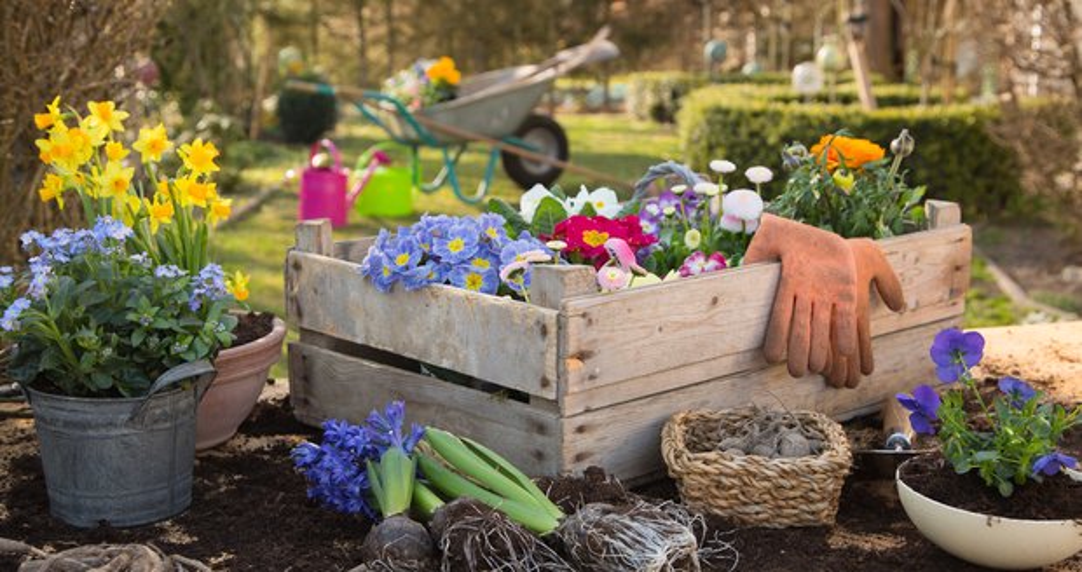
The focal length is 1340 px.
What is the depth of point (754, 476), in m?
2.637
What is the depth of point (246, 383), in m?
3.094
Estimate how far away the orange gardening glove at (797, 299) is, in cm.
312.1
